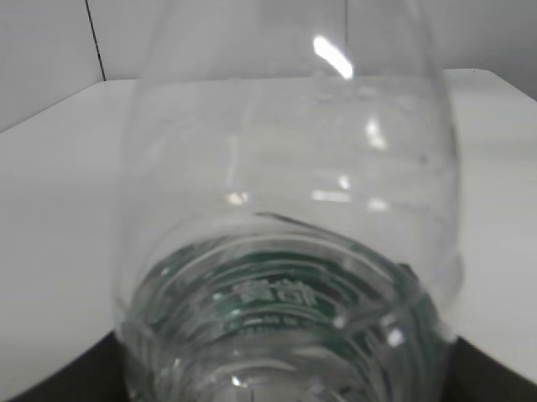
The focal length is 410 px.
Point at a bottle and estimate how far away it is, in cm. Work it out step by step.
Pixel: (336, 188)
Endpoints: (120, 201), (457, 201)
Span in pixels = 457 - 120 = 337 px
Actual span: about 24.7 cm
Depth = focal length * actual span / span in pixels = 410 * 24.7 / 337 = 30.1 cm
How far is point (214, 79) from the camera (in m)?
0.539
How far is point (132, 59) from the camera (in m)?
0.681
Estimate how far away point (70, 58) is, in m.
0.602
